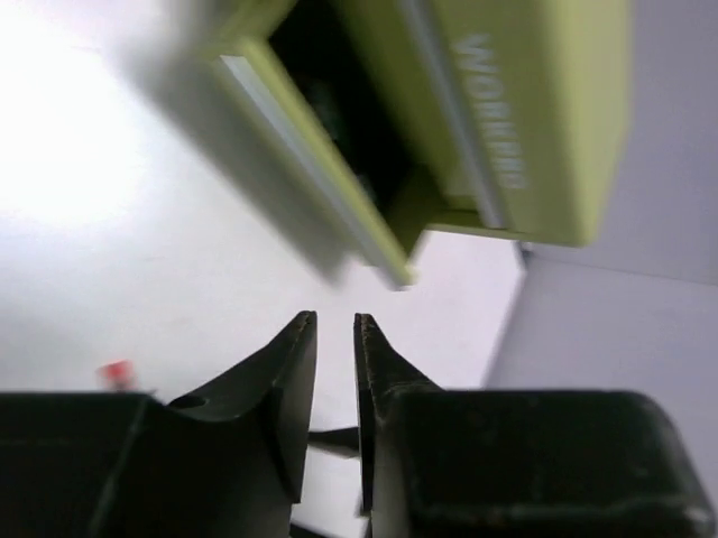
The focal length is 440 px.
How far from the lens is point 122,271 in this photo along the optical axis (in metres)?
0.271

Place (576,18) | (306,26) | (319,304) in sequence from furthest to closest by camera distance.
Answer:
(319,304) → (306,26) → (576,18)

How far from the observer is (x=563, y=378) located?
0.830 m

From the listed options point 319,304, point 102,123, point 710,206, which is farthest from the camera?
point 710,206

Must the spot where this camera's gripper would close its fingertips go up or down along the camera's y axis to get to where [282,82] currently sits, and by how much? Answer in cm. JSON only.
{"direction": "up", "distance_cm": 12.3}

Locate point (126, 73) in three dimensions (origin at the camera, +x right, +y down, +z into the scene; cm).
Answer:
(-13.0, -11.6, 25.3)

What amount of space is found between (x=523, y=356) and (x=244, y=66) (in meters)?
0.819

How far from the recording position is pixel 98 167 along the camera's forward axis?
0.820 ft

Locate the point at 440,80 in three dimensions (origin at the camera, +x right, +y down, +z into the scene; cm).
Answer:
(5.5, -11.9, 26.9)

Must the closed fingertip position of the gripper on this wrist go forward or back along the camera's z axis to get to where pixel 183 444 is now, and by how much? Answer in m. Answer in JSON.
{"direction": "back", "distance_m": 0.113}

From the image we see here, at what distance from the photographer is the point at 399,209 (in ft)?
1.455

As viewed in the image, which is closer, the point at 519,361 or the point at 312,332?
the point at 312,332

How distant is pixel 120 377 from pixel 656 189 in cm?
76.5

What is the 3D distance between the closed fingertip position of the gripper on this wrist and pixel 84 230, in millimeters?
183

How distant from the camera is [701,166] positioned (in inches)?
23.96

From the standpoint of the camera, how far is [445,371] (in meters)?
0.686

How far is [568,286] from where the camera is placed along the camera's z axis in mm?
925

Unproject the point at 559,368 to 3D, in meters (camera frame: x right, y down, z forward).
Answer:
(0.401, 0.183, 0.842)

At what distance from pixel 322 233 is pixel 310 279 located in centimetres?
4.4

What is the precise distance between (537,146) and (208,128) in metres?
0.220

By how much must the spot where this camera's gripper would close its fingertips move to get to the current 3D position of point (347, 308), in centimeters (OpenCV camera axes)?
(0.2, 2.0, 30.9)

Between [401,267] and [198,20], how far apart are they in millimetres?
232

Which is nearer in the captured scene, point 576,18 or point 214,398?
point 214,398

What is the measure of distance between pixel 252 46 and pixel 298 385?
0.202 metres

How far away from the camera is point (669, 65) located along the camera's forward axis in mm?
517

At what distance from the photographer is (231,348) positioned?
1.141 ft

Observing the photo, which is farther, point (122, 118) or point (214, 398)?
point (122, 118)
